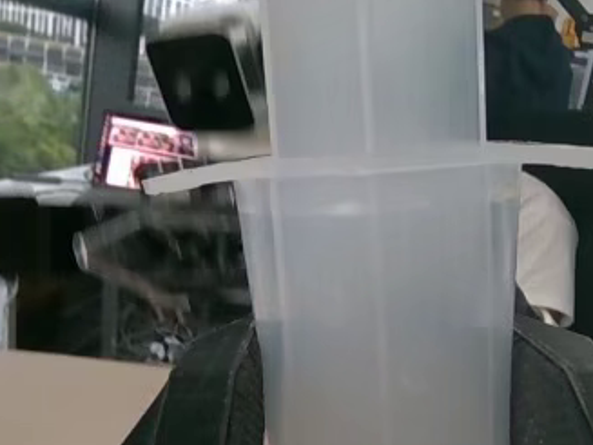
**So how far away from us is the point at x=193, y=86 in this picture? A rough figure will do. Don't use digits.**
Twenty-three centimetres.

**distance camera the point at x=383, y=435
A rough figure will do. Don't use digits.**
Nine centimetres.

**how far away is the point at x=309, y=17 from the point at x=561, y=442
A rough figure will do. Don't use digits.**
Six centimetres.

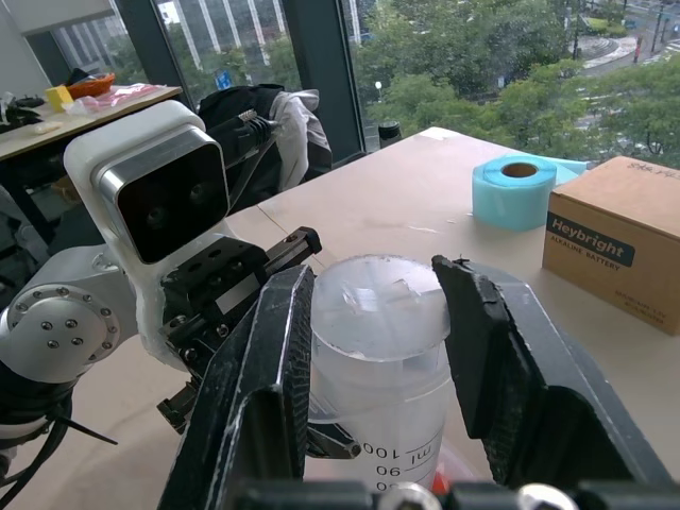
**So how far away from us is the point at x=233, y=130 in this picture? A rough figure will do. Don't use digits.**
Seventeen centimetres.

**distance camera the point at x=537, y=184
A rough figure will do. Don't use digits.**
Forty-four centimetres.

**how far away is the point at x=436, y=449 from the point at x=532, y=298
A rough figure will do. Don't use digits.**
Eight centimetres.

